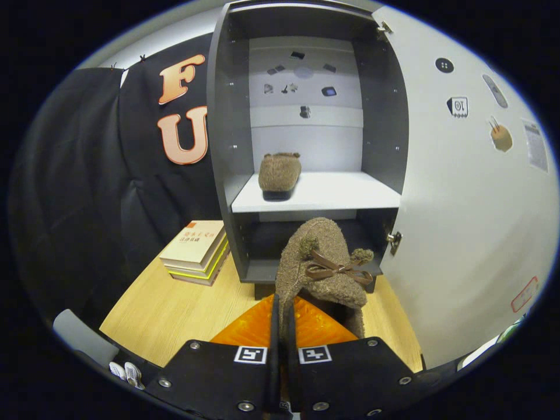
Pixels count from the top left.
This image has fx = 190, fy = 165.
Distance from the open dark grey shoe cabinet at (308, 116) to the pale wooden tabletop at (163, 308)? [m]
0.760 m
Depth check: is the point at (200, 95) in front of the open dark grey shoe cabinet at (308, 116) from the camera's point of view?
No.
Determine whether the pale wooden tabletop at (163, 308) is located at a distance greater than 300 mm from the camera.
Yes.
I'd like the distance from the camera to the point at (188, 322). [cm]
Its depth is about 36.5 cm.
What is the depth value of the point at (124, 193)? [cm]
70.7 cm.
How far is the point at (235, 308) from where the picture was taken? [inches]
I'd say 16.6 in.
